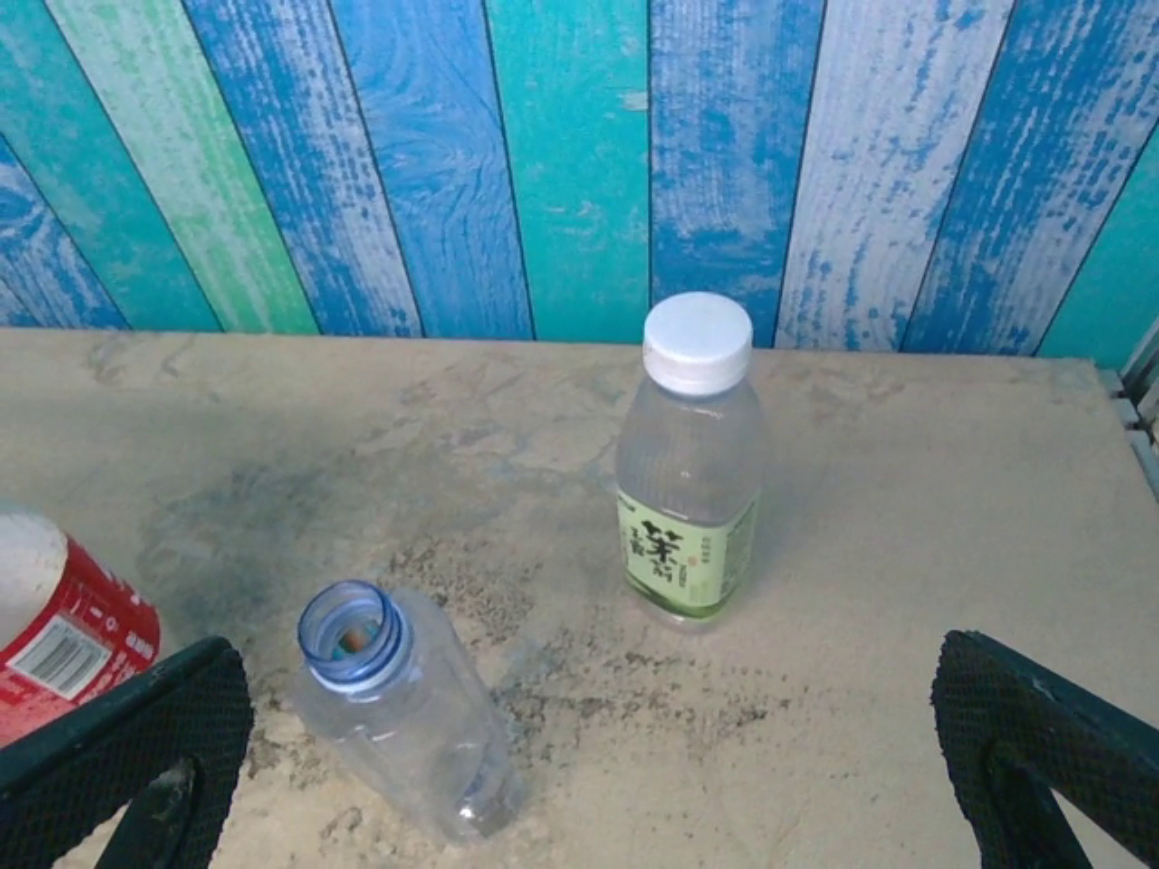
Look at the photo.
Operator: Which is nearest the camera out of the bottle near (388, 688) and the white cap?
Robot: The bottle.
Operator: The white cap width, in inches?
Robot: ~1.5 inches.
